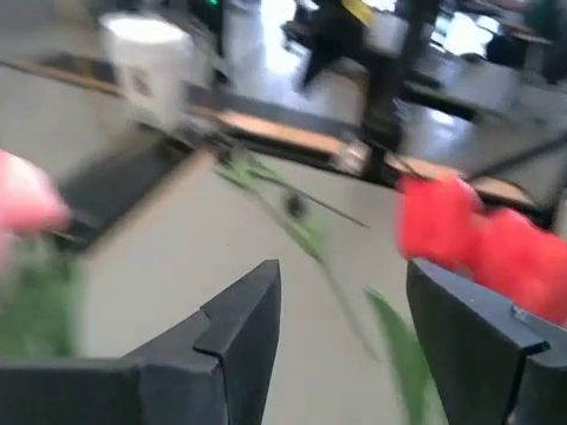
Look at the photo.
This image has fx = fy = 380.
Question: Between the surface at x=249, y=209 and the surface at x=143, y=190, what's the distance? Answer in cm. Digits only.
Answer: 18.7

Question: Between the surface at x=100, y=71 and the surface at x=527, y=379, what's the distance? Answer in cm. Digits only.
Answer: 373.6

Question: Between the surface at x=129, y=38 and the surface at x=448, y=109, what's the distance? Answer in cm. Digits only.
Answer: 192.3

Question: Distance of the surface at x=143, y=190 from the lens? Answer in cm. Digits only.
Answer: 68.3

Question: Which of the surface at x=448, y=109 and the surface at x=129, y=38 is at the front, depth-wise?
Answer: surface at x=448, y=109

